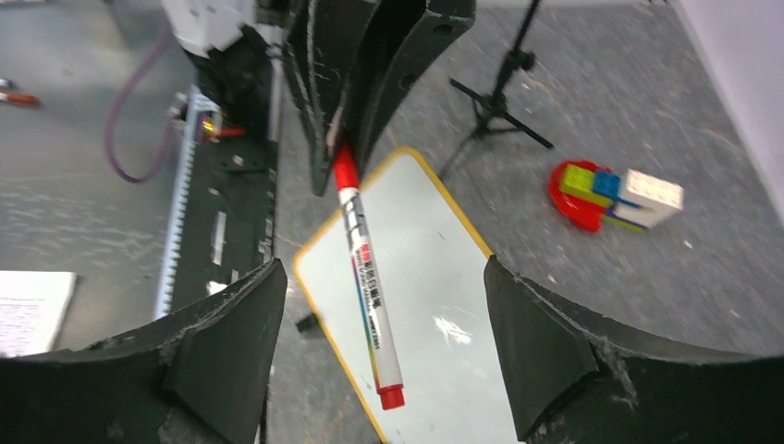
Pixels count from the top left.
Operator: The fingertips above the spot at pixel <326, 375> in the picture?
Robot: Yes.
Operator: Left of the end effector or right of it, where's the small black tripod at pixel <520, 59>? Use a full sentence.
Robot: In this image, the small black tripod at pixel <520, 59> sits on the gripper's right.
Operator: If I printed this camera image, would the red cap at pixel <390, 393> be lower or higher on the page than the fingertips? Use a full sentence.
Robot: In the camera image, the red cap at pixel <390, 393> appears lower than the fingertips.
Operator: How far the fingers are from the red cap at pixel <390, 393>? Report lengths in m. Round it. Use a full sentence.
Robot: The straight-line distance between the gripper tips and the red cap at pixel <390, 393> is 0.05 m.
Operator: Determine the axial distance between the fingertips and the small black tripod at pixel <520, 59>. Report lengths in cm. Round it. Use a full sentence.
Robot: Looking down the gripper's axis, the fingertips are behind the small black tripod at pixel <520, 59> by 35 cm.
